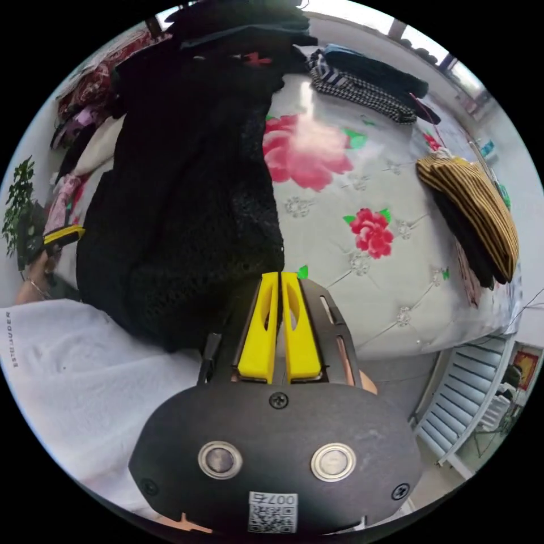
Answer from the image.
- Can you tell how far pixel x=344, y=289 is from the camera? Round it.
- Roughly 22 cm.
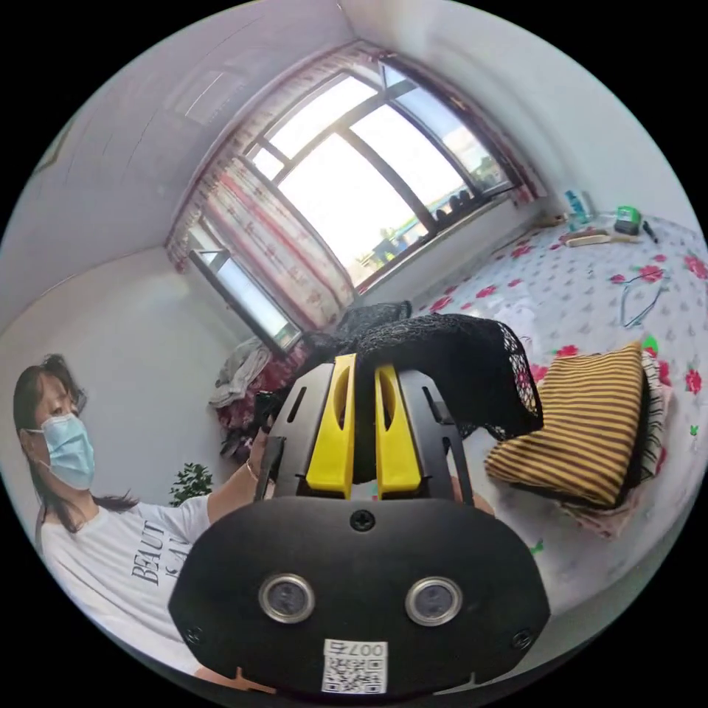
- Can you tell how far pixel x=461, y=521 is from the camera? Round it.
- Roughly 4 cm.
